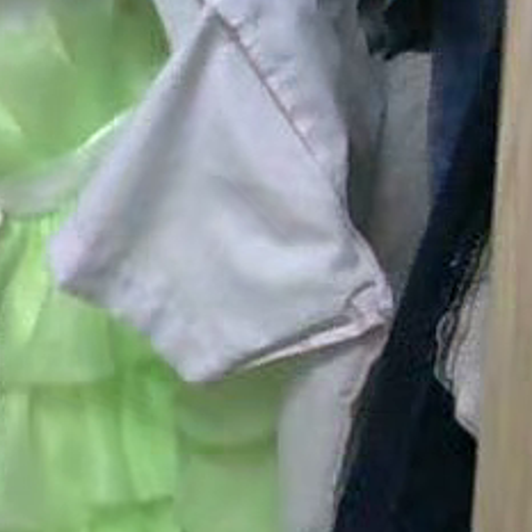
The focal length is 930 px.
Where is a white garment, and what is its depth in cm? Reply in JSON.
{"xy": [215, 236], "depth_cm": 44.2}
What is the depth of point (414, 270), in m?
0.30
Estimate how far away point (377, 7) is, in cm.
34.6
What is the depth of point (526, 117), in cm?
18.6
